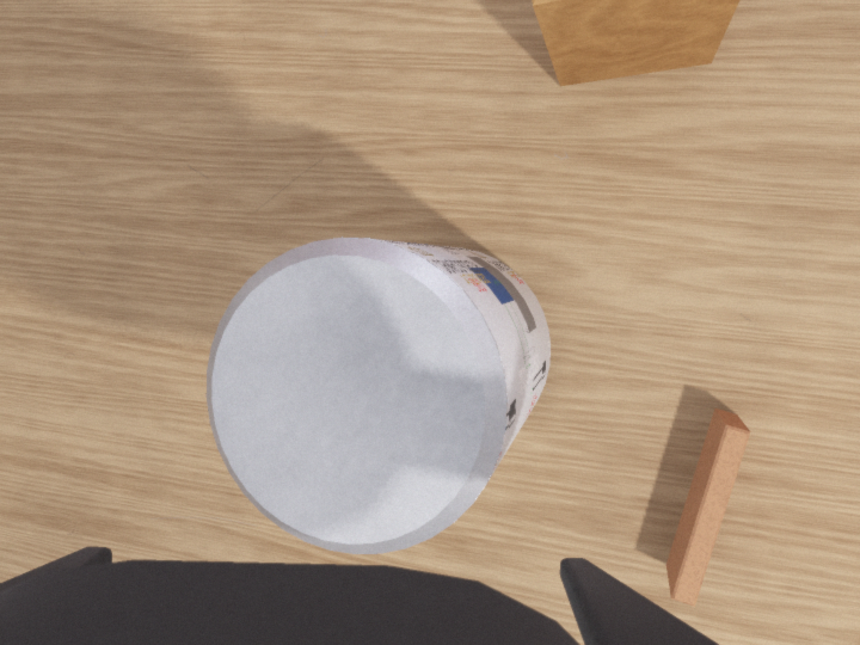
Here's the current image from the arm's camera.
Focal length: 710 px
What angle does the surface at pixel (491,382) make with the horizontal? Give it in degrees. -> About 45 degrees.
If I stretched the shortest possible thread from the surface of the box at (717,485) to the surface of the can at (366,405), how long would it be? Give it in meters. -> About 0.057 meters.
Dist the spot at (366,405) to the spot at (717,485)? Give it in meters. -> About 0.123 meters.
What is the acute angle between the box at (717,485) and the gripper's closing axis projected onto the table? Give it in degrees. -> About 77 degrees.
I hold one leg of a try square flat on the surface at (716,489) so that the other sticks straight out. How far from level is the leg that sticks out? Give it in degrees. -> About 89 degrees.
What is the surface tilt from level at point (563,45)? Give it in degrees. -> About 90 degrees.
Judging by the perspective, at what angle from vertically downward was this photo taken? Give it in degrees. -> About 16 degrees.
